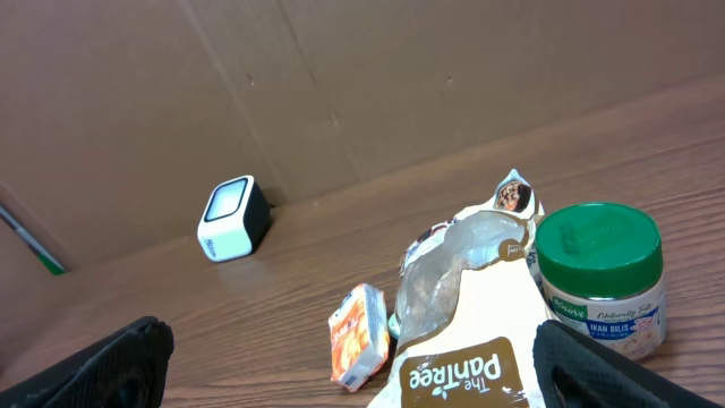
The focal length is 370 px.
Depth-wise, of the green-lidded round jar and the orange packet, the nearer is the green-lidded round jar.
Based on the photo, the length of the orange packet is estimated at 8.0 cm.
